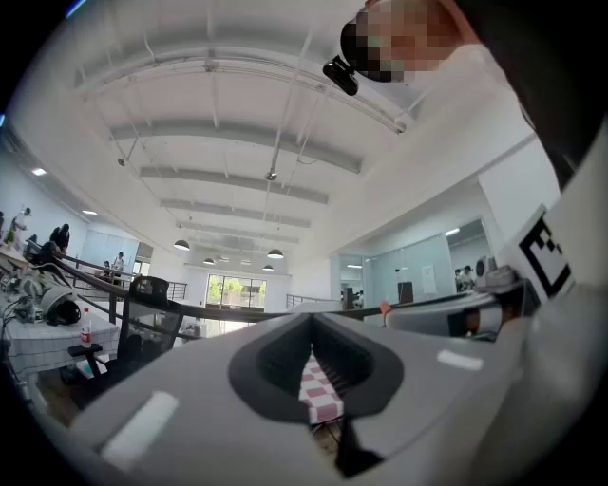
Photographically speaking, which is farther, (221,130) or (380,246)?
(380,246)

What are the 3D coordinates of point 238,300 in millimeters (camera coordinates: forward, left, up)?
(5261, 2734, -2342)

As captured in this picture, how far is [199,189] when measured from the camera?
10.659 ft

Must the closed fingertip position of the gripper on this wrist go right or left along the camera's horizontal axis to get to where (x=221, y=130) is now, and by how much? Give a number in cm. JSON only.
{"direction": "left", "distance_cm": 143.7}

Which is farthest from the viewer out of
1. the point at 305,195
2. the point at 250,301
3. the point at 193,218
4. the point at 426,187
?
the point at 250,301

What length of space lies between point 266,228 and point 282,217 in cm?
81.2

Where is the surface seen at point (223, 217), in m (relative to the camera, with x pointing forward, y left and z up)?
(4.411, 2.792, 0.843)

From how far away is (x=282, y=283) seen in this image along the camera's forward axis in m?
5.863

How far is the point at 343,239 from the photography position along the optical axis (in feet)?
10.493

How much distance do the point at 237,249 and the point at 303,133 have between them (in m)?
5.007

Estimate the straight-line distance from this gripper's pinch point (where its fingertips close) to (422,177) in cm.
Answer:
221.4

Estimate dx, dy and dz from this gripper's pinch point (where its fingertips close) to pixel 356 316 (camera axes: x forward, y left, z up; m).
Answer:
(1.068, -0.447, -0.618)

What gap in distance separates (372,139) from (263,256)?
5.518m

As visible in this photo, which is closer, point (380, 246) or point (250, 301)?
point (380, 246)

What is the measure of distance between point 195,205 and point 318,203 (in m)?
3.891

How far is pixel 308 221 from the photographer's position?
16.568 ft

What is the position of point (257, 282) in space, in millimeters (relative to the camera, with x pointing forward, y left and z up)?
(5683, 2023, -1656)

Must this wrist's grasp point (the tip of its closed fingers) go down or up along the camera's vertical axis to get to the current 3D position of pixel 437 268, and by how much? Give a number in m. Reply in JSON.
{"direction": "down", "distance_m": 0.526}

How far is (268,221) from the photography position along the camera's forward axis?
462.2 cm

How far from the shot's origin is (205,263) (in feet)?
17.038

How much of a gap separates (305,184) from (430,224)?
3182 millimetres

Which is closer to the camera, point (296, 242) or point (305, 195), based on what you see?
point (305, 195)

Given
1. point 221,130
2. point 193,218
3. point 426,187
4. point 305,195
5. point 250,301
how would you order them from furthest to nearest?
point 250,301 > point 193,218 > point 305,195 > point 221,130 > point 426,187

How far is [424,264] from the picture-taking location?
2889 mm

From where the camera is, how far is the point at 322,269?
4.217m

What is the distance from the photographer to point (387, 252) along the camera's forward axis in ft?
13.002

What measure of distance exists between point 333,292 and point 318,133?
3.709 metres
